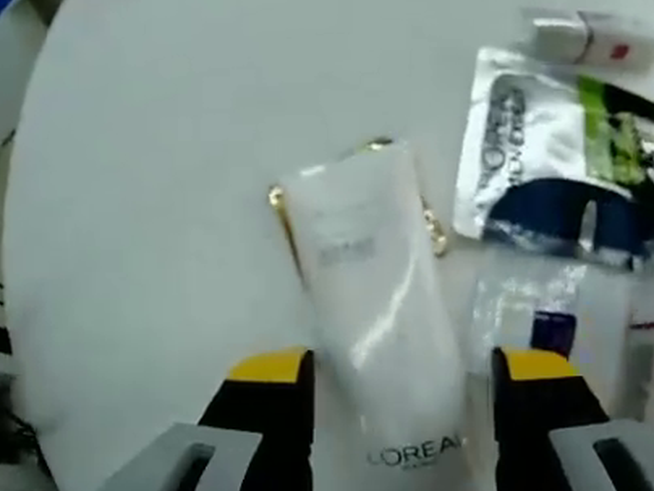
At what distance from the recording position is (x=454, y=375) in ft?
0.36

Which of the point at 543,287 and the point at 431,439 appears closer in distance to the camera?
the point at 431,439

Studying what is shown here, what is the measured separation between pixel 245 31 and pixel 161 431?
0.836 feet

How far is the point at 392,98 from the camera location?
6.57 inches

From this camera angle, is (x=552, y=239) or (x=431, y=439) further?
(x=552, y=239)

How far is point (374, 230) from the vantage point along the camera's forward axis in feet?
0.43

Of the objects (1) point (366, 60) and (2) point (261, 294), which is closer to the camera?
(2) point (261, 294)

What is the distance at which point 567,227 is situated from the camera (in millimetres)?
126

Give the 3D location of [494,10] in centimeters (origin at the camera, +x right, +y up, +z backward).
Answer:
(10.9, 16.0, -17.4)

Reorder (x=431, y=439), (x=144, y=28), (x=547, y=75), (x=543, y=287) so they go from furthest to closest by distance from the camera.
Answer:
(x=144, y=28) > (x=547, y=75) > (x=543, y=287) > (x=431, y=439)

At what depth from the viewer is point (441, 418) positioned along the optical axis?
0.325 ft

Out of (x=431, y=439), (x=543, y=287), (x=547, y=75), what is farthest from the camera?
(x=547, y=75)

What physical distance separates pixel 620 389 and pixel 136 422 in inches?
9.30

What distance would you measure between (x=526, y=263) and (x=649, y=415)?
0.293 ft

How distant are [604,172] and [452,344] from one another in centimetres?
11.6

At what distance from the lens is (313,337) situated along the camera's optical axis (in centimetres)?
14.2

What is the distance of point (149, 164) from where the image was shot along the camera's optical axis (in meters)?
0.19

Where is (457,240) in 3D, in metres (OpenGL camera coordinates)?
(0.055, 0.001, -0.140)

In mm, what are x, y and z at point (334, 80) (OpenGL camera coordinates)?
(2, 92, -178)

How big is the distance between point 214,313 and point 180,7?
0.28m

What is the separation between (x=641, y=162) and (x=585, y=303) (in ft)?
0.29

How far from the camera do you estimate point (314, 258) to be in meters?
0.13

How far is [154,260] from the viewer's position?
169 millimetres
